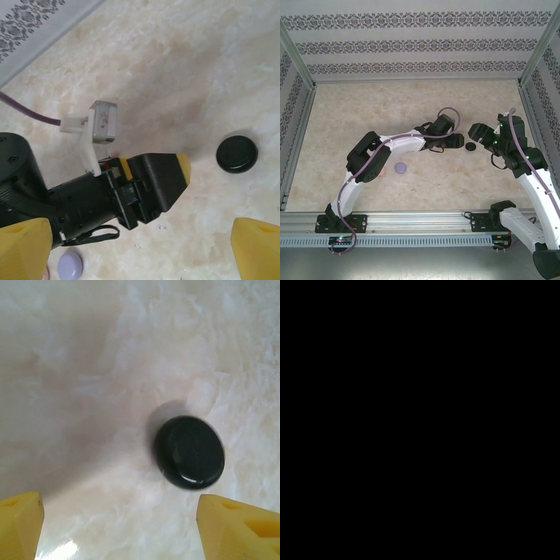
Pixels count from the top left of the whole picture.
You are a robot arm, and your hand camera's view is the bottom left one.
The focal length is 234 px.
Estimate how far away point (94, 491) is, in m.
0.132
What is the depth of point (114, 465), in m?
0.140
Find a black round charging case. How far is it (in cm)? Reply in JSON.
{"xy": [190, 451], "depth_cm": 14.4}
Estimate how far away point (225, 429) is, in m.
0.203
